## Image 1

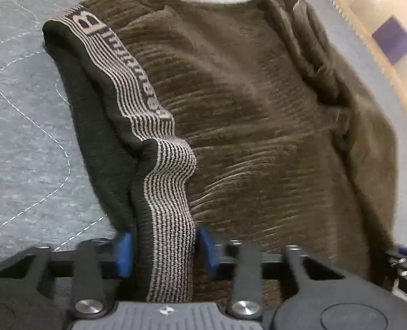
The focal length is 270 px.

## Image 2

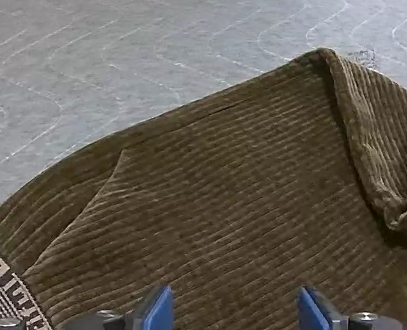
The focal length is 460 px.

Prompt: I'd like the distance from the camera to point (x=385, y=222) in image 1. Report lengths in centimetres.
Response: The depth is 31 cm.

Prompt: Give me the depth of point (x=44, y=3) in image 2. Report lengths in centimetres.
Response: Roughly 51 cm.

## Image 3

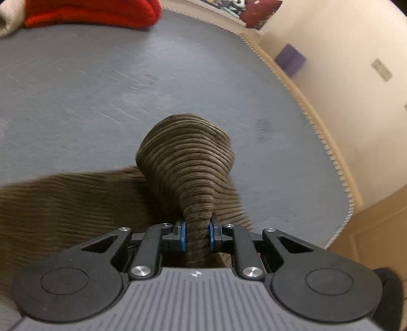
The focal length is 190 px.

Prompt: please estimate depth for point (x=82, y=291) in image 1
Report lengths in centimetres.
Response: Roughly 6 cm.

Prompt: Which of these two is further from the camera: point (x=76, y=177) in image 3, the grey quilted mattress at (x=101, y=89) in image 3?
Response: My answer is the grey quilted mattress at (x=101, y=89) in image 3.

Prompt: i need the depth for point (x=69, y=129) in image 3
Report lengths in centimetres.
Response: Point (x=69, y=129) in image 3 sits about 29 cm away.

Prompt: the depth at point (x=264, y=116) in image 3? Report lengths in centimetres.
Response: Somewhere near 65 cm.

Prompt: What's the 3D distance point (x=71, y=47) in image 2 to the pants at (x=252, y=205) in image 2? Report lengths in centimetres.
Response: 27 cm or so.

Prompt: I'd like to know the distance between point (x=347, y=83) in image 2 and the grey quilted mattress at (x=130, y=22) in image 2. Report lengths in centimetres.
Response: approx 25 cm

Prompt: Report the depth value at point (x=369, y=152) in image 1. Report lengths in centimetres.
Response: Roughly 36 cm from the viewpoint.

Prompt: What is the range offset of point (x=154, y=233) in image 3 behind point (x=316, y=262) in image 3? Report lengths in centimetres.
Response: Point (x=154, y=233) in image 3 is farther by 4 cm.

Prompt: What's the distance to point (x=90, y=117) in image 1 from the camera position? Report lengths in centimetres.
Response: It's roughly 18 cm from the lens.

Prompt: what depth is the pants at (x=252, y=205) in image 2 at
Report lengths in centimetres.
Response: Estimated at 32 cm.

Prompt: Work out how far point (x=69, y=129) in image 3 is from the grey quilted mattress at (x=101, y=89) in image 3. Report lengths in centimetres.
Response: Roughly 14 cm.

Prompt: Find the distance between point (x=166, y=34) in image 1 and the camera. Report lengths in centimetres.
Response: Close to 24 cm.

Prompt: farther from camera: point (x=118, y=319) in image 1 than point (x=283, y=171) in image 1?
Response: no

